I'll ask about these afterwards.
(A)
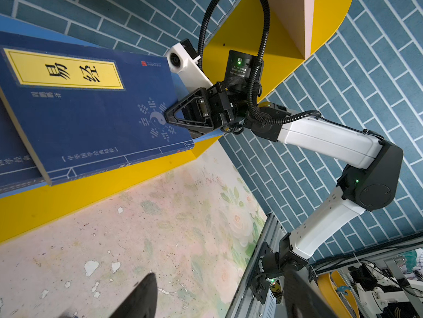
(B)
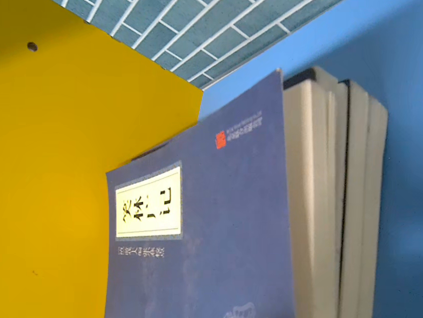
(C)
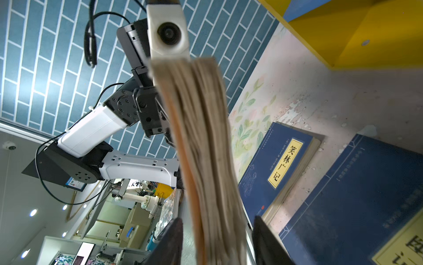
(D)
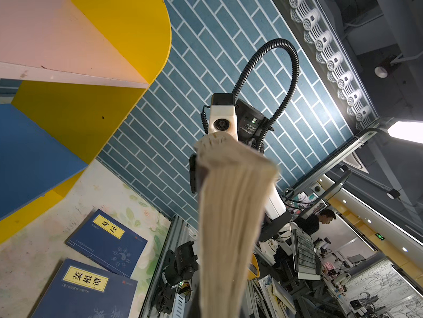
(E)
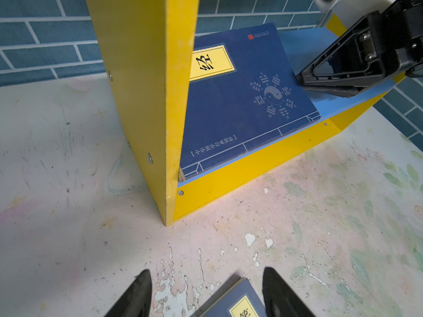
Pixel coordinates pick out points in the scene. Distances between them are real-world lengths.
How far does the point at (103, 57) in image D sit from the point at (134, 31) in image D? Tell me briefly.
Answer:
Straight line: 12.9 cm.
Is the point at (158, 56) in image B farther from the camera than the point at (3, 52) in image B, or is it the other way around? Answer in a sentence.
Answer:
The more distant is the point at (158, 56) in image B.
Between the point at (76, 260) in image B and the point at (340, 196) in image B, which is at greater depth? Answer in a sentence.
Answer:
My answer is the point at (76, 260) in image B.
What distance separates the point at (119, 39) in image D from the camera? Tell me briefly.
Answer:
Somewhere near 39.4 cm.
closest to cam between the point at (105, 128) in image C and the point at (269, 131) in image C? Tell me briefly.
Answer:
the point at (105, 128) in image C
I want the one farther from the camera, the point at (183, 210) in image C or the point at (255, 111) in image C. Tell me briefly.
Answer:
the point at (183, 210) in image C
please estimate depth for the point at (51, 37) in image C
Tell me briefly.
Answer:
Roughly 50.4 cm from the viewpoint.
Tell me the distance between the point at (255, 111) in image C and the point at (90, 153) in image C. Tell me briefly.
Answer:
Close to 45.7 cm.
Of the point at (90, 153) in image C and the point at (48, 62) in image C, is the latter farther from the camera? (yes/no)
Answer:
Yes.
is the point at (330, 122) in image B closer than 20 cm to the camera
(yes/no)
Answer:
Yes.
